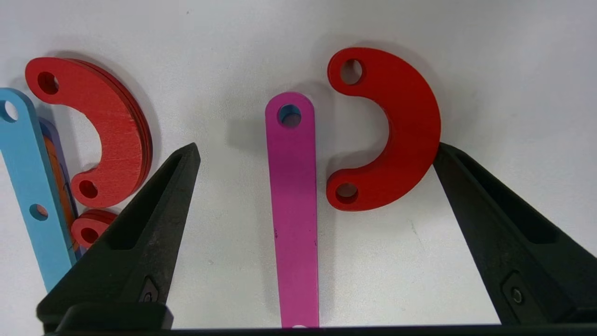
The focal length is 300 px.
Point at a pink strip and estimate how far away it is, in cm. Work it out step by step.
Pixel: (291, 141)
Edge pixels: (272, 211), (316, 208)
Span in pixels = √((316 − 272)² + (211 − 208)²) = 44 px
Real span ≈ 1.9 cm
Depth = focal length × real span / span in pixels = 300 × 1.9 / 44 = 13.0 cm
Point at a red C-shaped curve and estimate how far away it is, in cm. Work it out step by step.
Pixel: (69, 82)
Edge pixels: (68, 58), (126, 197)
Span in pixels = √((126 − 68)² + (197 − 58)²) = 151 px
Real span ≈ 6.4 cm
Depth = focal length × real span / span in pixels = 300 × 6.4 / 151 = 12.7 cm
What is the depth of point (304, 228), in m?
0.14
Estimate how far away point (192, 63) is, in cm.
12.7
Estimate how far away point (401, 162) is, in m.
0.12
